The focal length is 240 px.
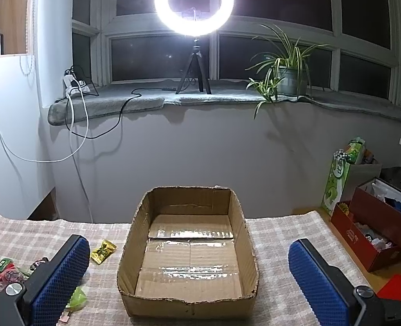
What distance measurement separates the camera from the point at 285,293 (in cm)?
29.6

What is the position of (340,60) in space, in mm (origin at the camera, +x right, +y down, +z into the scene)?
(1004, -733, 1401)

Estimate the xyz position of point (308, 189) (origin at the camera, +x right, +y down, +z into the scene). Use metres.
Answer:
(0.435, 0.102, 0.898)

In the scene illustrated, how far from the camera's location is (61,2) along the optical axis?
2.328ft

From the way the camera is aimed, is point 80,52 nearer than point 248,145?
No

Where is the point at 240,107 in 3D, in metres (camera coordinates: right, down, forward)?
(0.130, -0.180, 0.762)

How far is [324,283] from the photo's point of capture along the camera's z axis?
7.5 cm

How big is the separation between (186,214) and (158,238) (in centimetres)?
8.9

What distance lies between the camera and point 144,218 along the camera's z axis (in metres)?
0.412

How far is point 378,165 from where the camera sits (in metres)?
0.763

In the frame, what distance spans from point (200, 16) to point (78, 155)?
25.50 inches

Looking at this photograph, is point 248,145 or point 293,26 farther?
point 293,26

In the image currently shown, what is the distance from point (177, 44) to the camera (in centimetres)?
136.6

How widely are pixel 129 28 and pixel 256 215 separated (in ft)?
4.147

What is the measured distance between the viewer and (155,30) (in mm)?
1291

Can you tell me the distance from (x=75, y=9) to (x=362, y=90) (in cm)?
201.2

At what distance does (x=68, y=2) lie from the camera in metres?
0.766

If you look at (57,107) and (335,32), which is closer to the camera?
(57,107)

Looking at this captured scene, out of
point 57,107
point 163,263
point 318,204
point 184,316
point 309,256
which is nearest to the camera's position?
point 309,256

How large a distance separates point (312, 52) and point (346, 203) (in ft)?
3.661

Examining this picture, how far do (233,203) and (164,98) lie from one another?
1.426 feet

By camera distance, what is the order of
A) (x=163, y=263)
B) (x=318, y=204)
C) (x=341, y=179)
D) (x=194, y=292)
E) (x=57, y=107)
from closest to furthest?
(x=194, y=292) < (x=163, y=263) < (x=57, y=107) < (x=341, y=179) < (x=318, y=204)

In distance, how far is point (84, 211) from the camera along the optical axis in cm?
86.8
